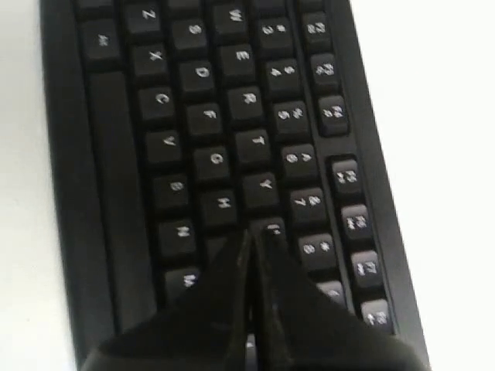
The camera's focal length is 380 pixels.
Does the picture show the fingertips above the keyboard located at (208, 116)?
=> No.
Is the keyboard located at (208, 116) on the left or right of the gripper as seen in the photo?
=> left
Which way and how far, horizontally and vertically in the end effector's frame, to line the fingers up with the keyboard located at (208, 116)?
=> 1.8 cm left, 3.7 cm up.
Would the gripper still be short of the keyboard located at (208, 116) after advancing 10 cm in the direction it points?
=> No.
